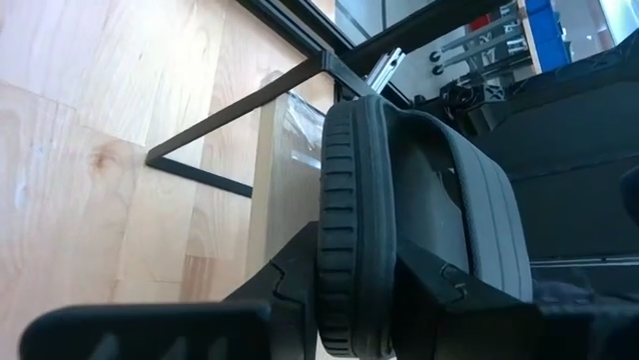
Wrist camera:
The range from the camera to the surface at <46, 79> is 21.6 cm.
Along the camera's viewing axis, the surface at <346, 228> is 8.2 cm out.
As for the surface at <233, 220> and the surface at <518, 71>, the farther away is the surface at <518, 71>.
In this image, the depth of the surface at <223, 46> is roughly 34.3 cm.
